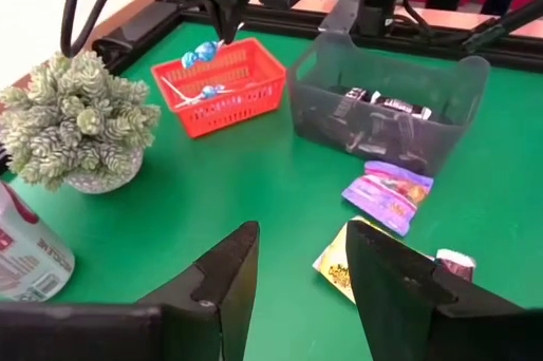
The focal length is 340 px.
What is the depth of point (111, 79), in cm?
32.8
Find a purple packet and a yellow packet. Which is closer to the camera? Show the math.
Purple packet: pixel (388, 191), depth ≈ 34.8 cm
Yellow packet: pixel (330, 264), depth ≈ 30.2 cm
Comparison: 30.2 < 34.8
Closer: yellow packet
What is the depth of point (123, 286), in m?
0.317
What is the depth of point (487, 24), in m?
0.473
